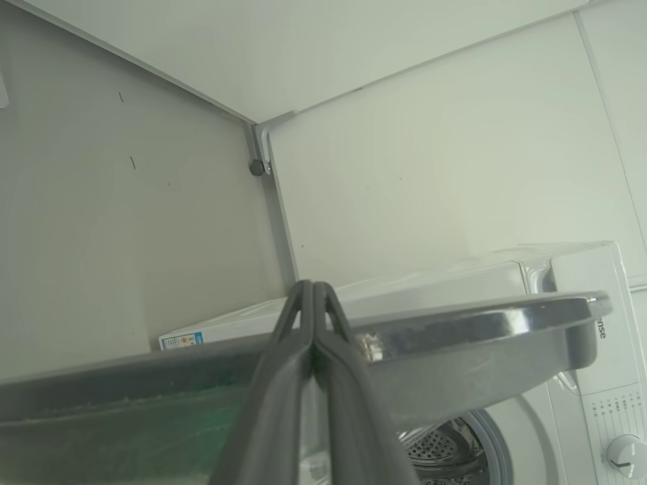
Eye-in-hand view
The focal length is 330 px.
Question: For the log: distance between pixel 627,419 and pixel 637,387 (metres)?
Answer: 0.037 meters

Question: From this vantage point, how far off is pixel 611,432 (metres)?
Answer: 0.351 meters

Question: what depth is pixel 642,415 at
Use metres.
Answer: 0.339 meters

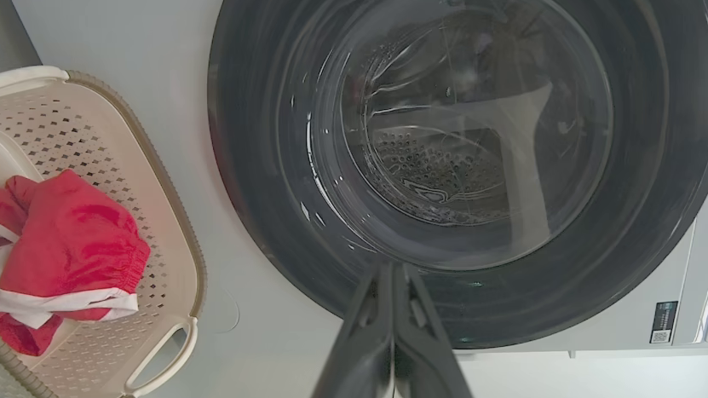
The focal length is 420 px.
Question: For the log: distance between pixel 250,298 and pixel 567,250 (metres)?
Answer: 0.374 meters

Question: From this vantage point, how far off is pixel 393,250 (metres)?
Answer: 0.472 meters

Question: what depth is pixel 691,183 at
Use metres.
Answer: 0.303 meters

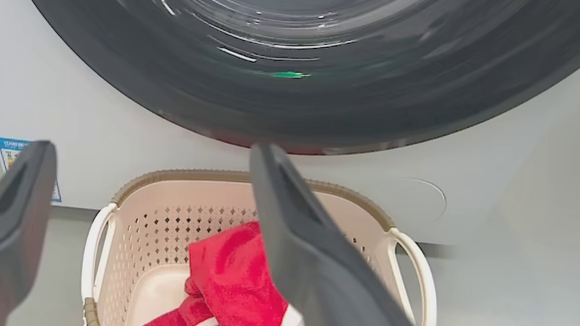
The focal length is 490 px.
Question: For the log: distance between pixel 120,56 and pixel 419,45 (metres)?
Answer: 0.248 meters

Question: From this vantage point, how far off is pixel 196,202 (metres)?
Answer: 0.535 meters

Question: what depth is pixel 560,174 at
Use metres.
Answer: 0.888 meters

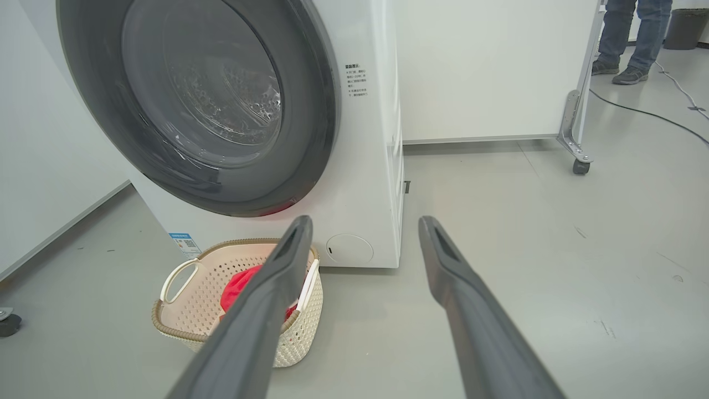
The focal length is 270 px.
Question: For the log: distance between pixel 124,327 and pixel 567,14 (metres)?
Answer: 1.451 meters

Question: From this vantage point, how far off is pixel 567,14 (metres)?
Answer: 0.744 meters

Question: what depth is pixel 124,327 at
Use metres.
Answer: 0.648 meters

